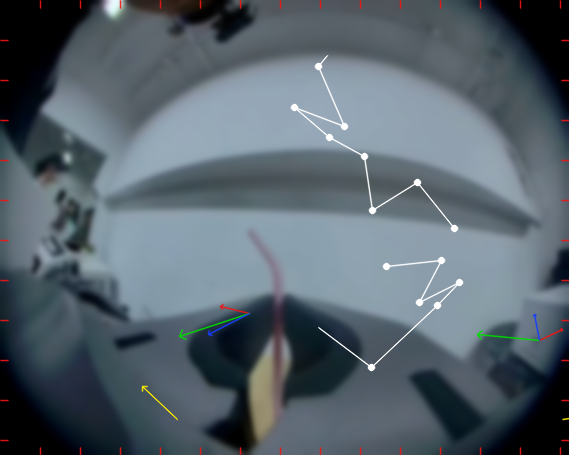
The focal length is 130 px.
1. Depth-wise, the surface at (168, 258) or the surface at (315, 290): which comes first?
the surface at (315, 290)
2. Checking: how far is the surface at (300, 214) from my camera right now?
roughly 20.2 in
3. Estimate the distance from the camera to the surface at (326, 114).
roughly 16.3 in
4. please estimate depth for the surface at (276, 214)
roughly 21.0 in
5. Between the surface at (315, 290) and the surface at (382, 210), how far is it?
roughly 15.8 in
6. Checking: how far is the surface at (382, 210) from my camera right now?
roughly 17.9 in
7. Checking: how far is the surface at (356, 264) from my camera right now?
roughly 17.1 in
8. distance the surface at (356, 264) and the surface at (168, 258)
roughly 35.7 in
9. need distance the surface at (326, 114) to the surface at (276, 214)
roughly 17.4 in
